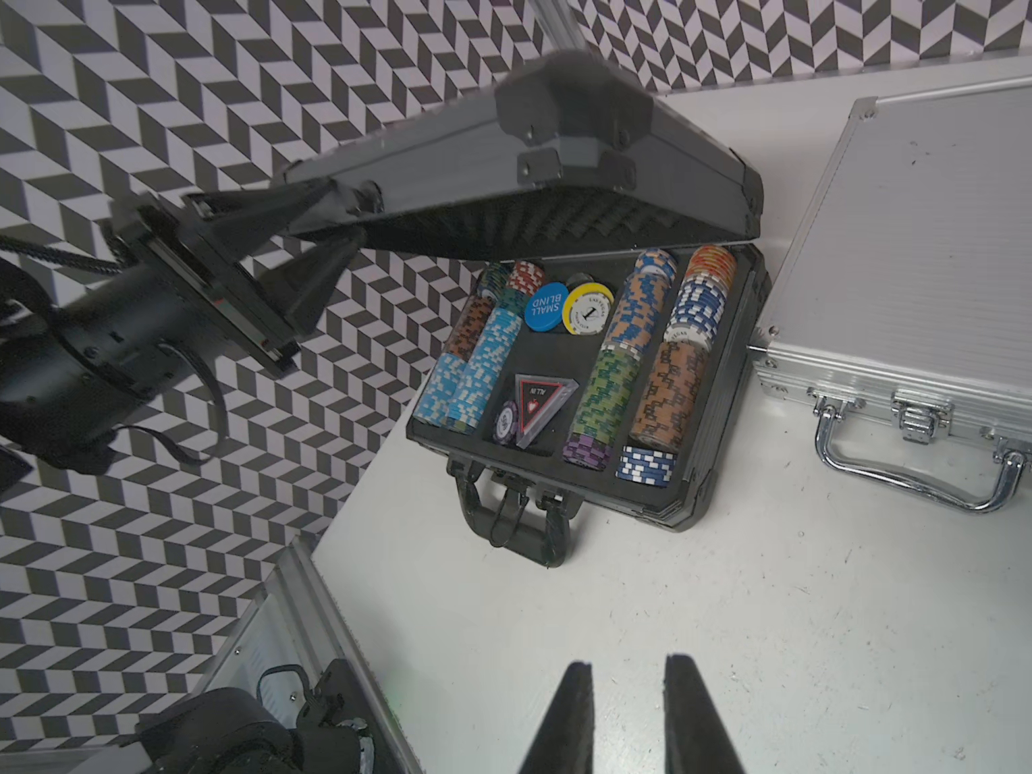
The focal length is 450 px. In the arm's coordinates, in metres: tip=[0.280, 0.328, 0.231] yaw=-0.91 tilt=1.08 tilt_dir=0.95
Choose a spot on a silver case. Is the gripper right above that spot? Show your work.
Silver case: at (1013, 246)
Spot straight below the gripper: (767, 698)
Gap right in the image ~ 0.170 m
Gap up in the image ~ 0.191 m
Image right, in the arm's axes = (cos(yaw), sin(yaw)) = (cos(-0.91), sin(-0.91)) = (0.614, -0.790)
Image up, in the arm's axes = (-sin(yaw), cos(yaw)) = (0.790, 0.614)
Move = gap right * image right + gap up * image up = 0.170 * (0.614, -0.790) + 0.191 * (0.790, 0.614) = (0.255, -0.017) m
Goal = tip + move = (0.280, 0.328) + (0.255, -0.017) = (0.535, 0.311) m
Length of the move = sqrt(0.255**2 + (-0.017)**2) = 0.256 m
Lined up (within 0.02 m)? 0.256 >= 0.02, so no
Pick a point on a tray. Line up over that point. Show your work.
Tray: at (556, 362)
Spot straight below the gripper: (767, 698)
Gap right in the image ~ -0.127 m
Gap up in the image ~ 0.242 m
Image right, in the arm's axes = (cos(yaw), sin(yaw)) = (cos(-0.91), sin(-0.91)) = (0.614, -0.790)
Image up, in the arm's axes = (-sin(yaw), cos(yaw)) = (0.790, 0.614)
Move = gap right * image right + gap up * image up = -0.127 * (0.614, -0.790) + 0.242 * (0.790, 0.614) = (0.113, 0.249) m
Goal = tip + move = (0.280, 0.328) + (0.113, 0.249) = (0.393, 0.577) m
Length of the move = sqrt(0.113**2 + 0.249**2) = 0.273 m
Lined up already (within 0.02 m)? 0.273 >= 0.02, so no
